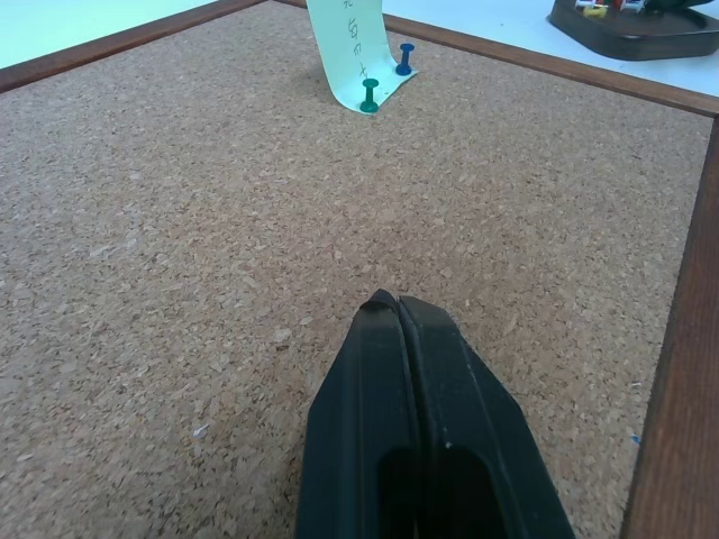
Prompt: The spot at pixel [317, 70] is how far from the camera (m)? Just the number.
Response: 0.211

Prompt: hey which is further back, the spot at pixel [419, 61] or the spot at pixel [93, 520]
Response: spot at pixel [419, 61]

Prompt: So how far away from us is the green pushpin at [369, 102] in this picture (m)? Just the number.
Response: 0.184

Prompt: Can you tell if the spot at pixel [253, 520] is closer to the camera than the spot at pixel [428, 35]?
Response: Yep

